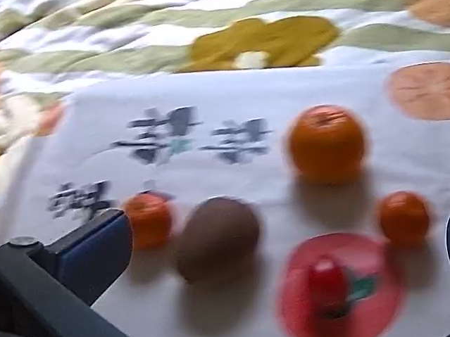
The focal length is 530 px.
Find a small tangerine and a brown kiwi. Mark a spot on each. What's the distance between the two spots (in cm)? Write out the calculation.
Small tangerine: at (148, 219), depth ~ 32.8 cm
Brown kiwi: at (217, 238), depth ~ 30.4 cm
Offset in the image plane ~ 4.9 cm
Depth offset = 32.8 - 30.4 = 2.4 cm
Straight-line distance = sqrt(offset in the image plane**2 + depth offset**2) = sqrt(4.9**2 + 2.4**2) = 5.5 cm
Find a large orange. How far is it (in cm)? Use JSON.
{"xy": [324, 142], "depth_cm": 35.3}
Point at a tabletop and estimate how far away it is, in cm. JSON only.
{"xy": [227, 171], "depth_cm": 39.3}
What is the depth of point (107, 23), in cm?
101.3
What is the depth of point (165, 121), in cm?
44.6
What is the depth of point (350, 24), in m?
0.885
